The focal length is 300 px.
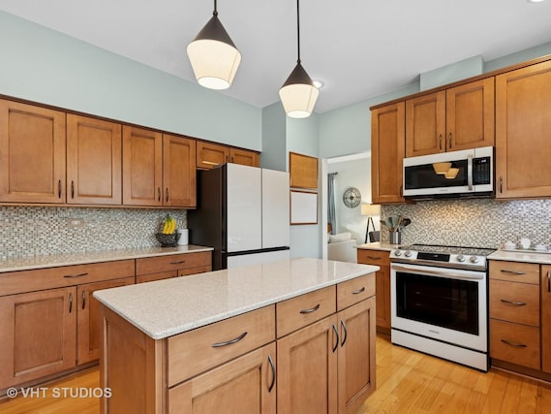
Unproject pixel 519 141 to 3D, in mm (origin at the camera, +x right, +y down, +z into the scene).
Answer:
(2053, -553, 2424)

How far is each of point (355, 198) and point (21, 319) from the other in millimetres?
6698

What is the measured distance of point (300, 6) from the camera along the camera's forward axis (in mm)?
2158

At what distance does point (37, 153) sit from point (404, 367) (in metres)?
3.47

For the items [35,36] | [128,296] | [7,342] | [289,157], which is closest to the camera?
[128,296]

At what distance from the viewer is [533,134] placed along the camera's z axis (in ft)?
7.75

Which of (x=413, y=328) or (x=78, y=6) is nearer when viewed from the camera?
(x=78, y=6)

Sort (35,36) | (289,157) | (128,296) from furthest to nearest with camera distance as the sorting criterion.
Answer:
(289,157)
(35,36)
(128,296)

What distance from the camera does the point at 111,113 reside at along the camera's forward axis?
286 centimetres

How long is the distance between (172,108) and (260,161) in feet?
4.52

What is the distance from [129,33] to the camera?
2.56 metres

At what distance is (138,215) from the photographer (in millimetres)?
3257

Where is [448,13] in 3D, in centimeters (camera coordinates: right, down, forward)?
(131, -147, 220)

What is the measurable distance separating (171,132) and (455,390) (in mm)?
3461

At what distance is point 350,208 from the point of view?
7.68m

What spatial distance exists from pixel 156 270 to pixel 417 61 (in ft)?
10.7

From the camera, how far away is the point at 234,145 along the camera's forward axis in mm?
3894

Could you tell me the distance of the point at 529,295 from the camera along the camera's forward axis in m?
2.16

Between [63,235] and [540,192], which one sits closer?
[540,192]

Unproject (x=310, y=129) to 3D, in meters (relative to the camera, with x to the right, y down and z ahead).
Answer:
(0.51, -1.12, 4.28)

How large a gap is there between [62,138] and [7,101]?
1.34 ft

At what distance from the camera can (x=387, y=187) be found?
3229 mm
